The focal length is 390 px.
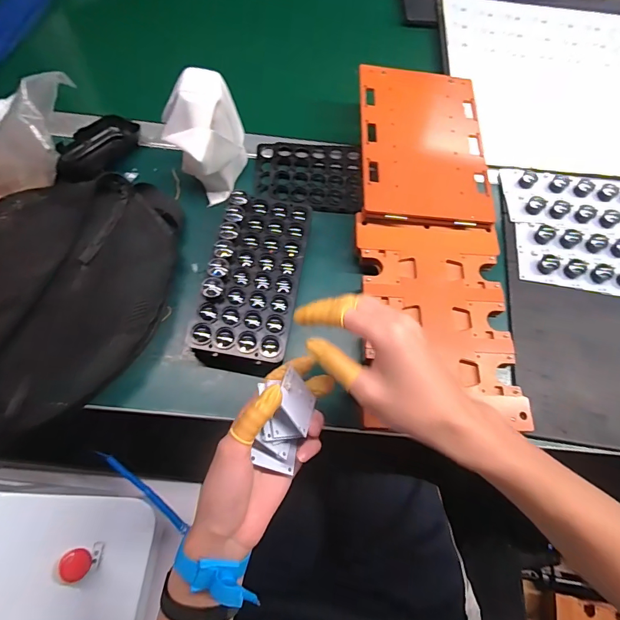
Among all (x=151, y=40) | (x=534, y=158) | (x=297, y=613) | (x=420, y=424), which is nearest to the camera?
(x=420, y=424)

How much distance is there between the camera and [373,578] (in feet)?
1.569

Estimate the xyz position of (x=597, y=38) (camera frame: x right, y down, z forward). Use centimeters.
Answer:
(47.9, -45.4, 65.5)

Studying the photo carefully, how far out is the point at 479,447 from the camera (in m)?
0.277

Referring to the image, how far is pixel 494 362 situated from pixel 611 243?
251 mm

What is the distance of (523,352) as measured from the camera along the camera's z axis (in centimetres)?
44.7

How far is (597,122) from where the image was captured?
60.0 cm

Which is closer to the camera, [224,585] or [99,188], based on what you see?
[224,585]

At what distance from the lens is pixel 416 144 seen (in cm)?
48.7

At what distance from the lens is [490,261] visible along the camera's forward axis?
18.13 inches

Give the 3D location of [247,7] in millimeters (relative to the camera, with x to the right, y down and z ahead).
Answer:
(-120, -585, 759)

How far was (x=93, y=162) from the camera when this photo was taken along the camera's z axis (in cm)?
50.1

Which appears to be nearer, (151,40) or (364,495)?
(364,495)

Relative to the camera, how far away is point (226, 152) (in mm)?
457

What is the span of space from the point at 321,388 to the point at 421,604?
31.6cm

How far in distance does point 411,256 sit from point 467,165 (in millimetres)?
145

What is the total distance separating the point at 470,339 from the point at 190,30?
0.829 meters

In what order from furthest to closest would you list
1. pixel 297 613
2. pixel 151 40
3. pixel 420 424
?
pixel 151 40 → pixel 297 613 → pixel 420 424

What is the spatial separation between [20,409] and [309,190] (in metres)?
0.397

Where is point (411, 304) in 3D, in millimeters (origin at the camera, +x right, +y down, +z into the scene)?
(111, -6, 431)

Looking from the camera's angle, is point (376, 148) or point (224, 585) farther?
point (376, 148)

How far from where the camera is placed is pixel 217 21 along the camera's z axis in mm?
788

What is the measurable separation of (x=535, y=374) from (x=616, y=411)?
3.78 inches
